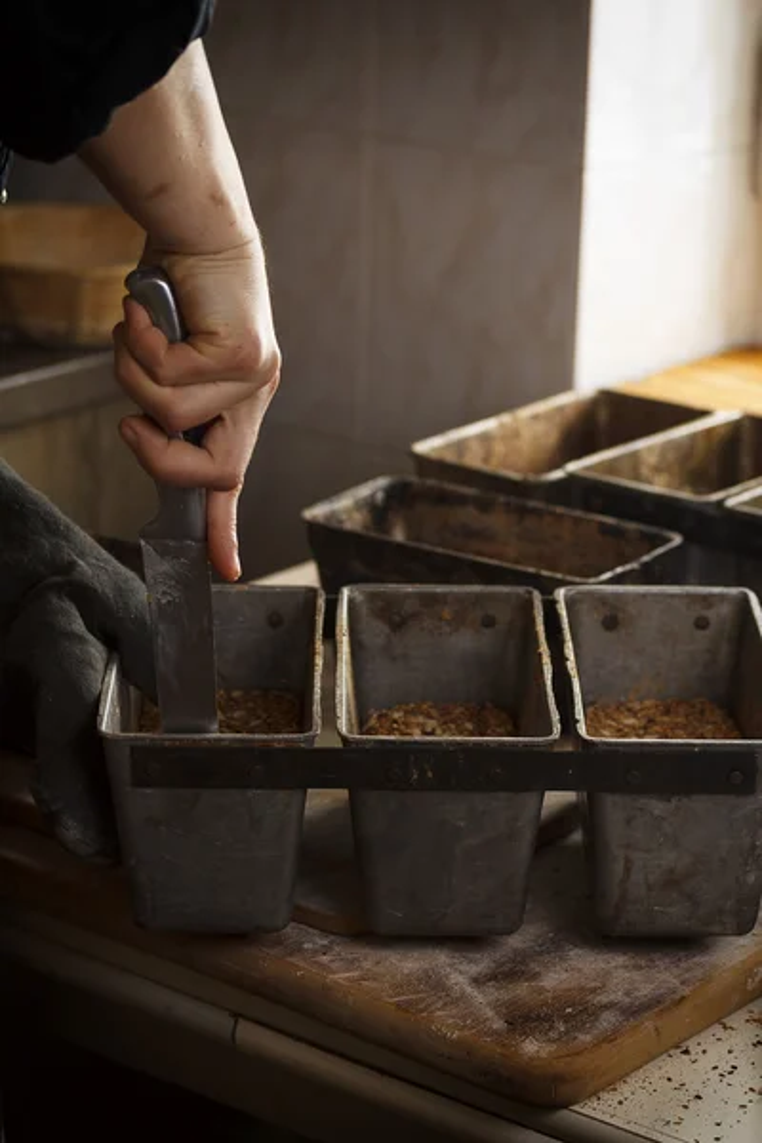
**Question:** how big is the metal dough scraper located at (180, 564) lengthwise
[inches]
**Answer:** roughly 9.0 in

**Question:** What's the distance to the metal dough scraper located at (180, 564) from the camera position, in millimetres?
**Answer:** roughly 1324 mm

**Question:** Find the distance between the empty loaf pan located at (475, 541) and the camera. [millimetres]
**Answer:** roughly 1868 mm

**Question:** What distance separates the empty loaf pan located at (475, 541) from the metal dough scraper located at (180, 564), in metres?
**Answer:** roughly 0.568 m

